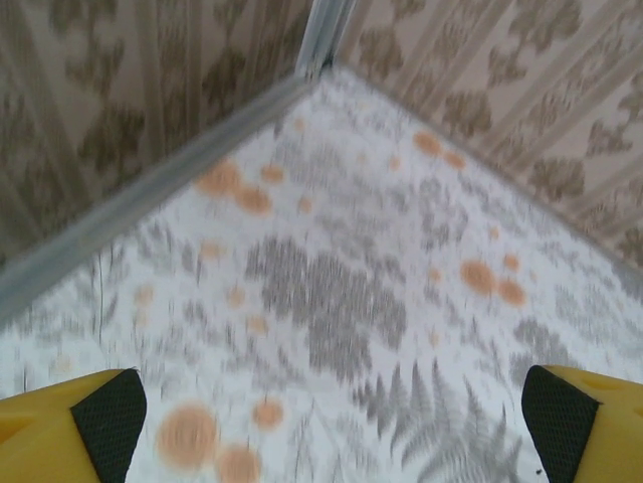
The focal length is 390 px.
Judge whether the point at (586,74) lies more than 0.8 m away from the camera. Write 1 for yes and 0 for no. 0
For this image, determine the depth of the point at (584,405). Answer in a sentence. Seen from the camera, the point at (584,405) lies at a depth of 0.072 m.
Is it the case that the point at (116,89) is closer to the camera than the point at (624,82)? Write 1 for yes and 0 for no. 1
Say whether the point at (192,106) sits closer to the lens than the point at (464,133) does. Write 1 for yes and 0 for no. 1
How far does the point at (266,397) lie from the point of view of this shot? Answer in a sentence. The distance from the camera to the point at (266,397) is 0.288 m.
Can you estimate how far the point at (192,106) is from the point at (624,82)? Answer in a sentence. The distance of the point at (624,82) from the point at (192,106) is about 0.444 m.
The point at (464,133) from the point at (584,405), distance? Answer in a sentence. As the crow flies, the point at (464,133) to the point at (584,405) is 0.507 m.
